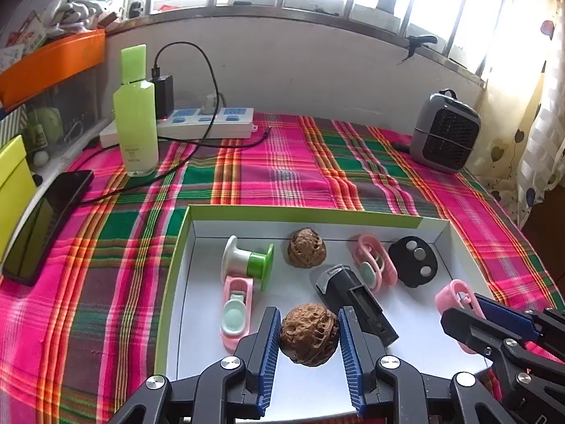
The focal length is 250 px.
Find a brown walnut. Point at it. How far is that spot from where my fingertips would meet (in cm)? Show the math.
Where the fingertips would meet: pixel (308, 316), depth ≈ 13.1 cm
Brown walnut: pixel (308, 334), depth ≈ 10.4 cm
Ahead = object depth - fingertip depth = 10.4 - 13.1 = -2.7 cm
Right of the fingertips ≈ 0.0 cm
Down from the fingertips ≈ 0.1 cm
Straight-line distance = sqrt(ahead^2 + right^2 + down^2) = sqrt((-2.7)^2 + 0.0^2 + 0.1^2) = 2.7 cm
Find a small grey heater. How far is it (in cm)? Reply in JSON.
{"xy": [446, 133], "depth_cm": 34.1}
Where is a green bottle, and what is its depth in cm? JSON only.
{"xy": [136, 112], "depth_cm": 19.1}
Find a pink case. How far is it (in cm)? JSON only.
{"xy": [235, 317], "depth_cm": 13.8}
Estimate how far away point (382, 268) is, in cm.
19.8
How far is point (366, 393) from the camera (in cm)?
6.9
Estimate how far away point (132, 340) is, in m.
0.13
